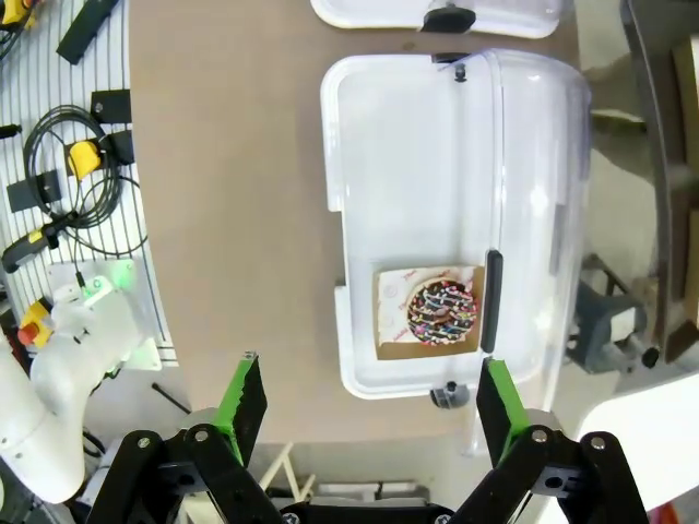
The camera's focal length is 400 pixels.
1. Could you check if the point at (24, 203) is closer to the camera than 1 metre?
yes
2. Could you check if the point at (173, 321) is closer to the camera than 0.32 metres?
no
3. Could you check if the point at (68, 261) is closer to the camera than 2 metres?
yes
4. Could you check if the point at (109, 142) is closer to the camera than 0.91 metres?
yes
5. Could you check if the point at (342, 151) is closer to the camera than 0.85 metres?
yes
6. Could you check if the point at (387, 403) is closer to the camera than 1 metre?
yes
